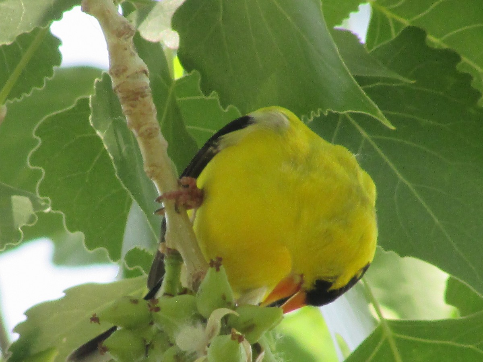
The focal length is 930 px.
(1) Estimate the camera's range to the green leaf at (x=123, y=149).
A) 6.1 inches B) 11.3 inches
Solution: B) 11.3 inches
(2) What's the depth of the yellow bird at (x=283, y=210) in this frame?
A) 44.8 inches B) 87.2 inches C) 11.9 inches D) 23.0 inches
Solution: C) 11.9 inches
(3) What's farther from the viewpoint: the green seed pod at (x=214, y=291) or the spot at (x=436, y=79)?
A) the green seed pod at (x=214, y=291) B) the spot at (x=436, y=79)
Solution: B) the spot at (x=436, y=79)
